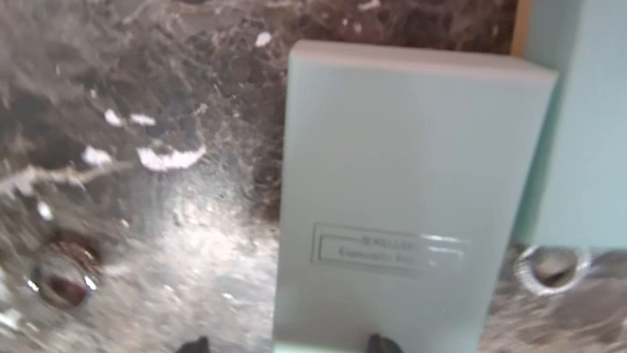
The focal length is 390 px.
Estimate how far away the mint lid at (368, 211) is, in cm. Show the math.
Real span ≈ 4.9 cm
Edge pixels: (282, 198), (510, 234)
Span in the image = √((510 - 282)² + (234 - 198)²) = 231 px
Distance = focal length × real span / span in the image = 390 × 4.9 / 231 = 8.3 cm
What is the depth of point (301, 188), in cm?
8.5
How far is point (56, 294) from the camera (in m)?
0.136
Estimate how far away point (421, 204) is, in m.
0.083
